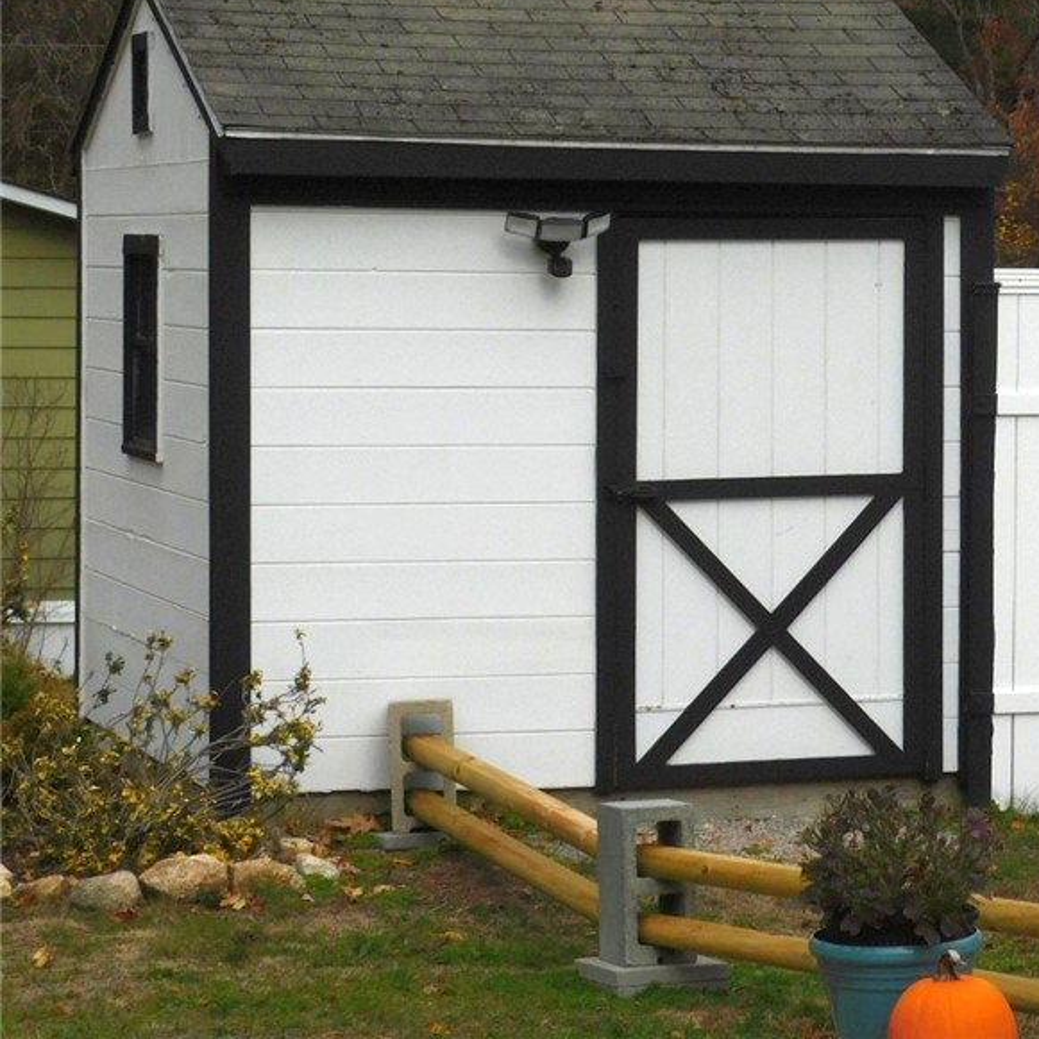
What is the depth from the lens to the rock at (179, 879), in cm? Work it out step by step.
Edge pixels: (139, 878), (229, 875)
Real size parallel to the image plane ≈ 25.6 cm
Size in pixels = √((229 − 139)² + (878 − 875)²) = 90 px
Focal length ≈ 4230 px
Distance from the camera = focal length × real size / size in pixels = 4230 × 25.6 / 90 = 1203.2 cm
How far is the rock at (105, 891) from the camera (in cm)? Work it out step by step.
Edge pixels: (68, 902), (140, 886)
Real size parallel to the image plane ≈ 20.4 cm
Size in pixels = √((140 − 68)² + (902 − 886)²) = 74 px
Distance from the camera = focal length × real size / size in pixels = 4230 × 20.4 / 74 = 1166.1 cm
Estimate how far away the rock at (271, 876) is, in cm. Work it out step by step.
Edge pixels: (231, 882), (303, 880)
Real size parallel to the image plane ≈ 20.6 cm
Size in pixels = √((303 − 231)² + (882 − 880)²) = 72 px
Distance from the camera = focal length × real size / size in pixels = 4230 × 20.6 / 72 = 1210.2 cm
